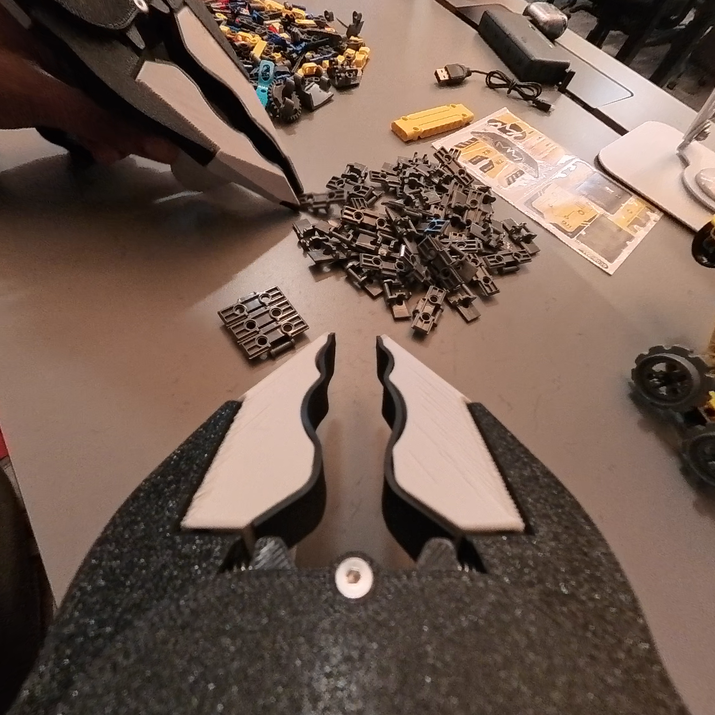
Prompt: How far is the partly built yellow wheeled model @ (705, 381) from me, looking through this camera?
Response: 0.172 m.

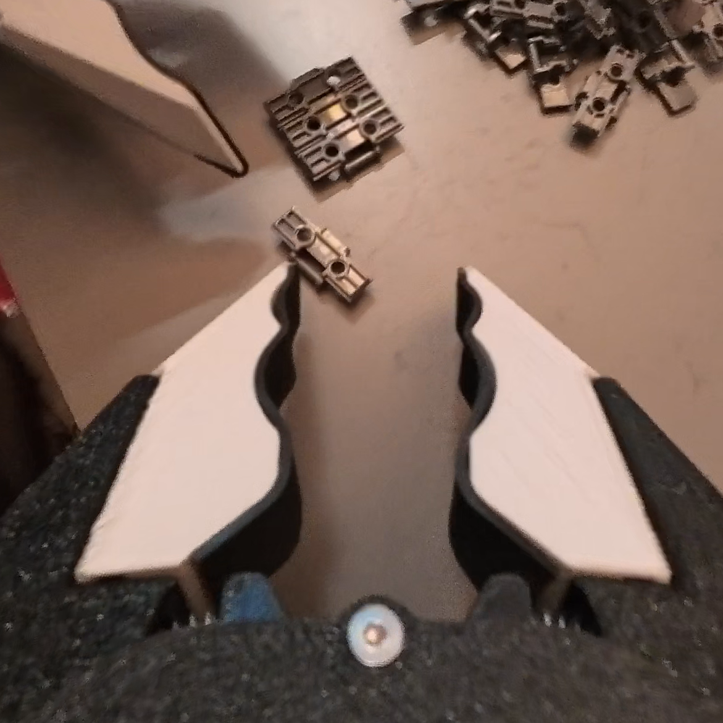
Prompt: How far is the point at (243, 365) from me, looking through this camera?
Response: 0.097 m.

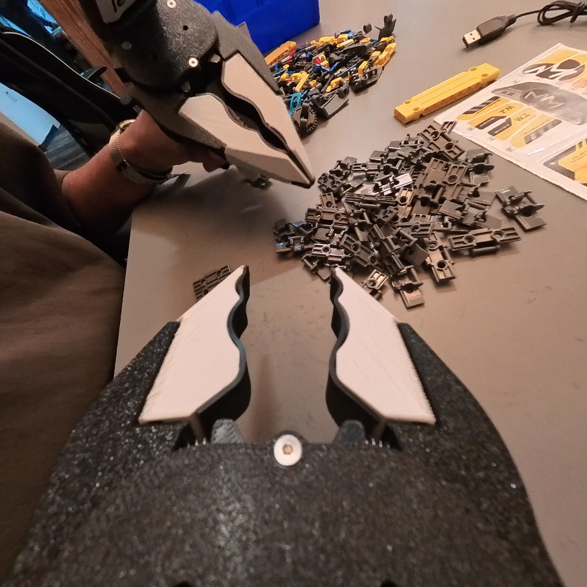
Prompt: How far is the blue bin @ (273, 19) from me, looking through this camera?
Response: 0.389 m.

